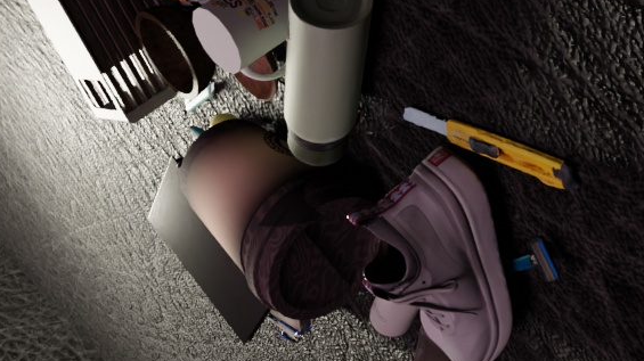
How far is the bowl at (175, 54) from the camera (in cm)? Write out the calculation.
Edges: (156, 5), (195, 93)
Actual size across the view ≈ 11.7 cm
Apparent size = √((195 − 156)² + (93 − 5)²) = 96 px
Focal length ≈ 1050 px
Depth = focal length × actual size / apparent size = 1050 × 11.7 / 96 = 128.0 cm
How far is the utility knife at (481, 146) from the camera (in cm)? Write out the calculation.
Edges: (406, 108), (573, 180)
Actual size across the view ≈ 16.2 cm
Apparent size = √((573 − 406)² + (180 − 108)²) = 182 px
Depth = focal length × actual size / apparent size = 1050 × 16.2 / 182 = 93.5 cm
